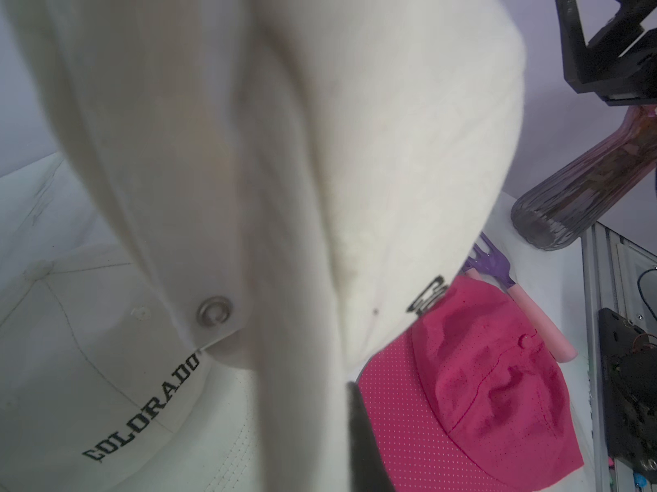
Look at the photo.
[INFO] pixel (489, 97) z-depth: 6 cm
[INFO] Euclidean distance pixel (471, 377) to pixel (80, 368): 31 cm
[INFO] pixel (476, 349) camera range: 28 cm
[INFO] measured depth of pixel (471, 377): 27 cm
[INFO] camera depth of pixel (80, 368): 17 cm
[INFO] point-to-point distance pixel (476, 349)–pixel (524, 202): 31 cm
[INFO] pixel (642, 401)-pixel (524, 202) closer to camera: pixel (642, 401)
[INFO] pixel (407, 220) camera distance: 6 cm
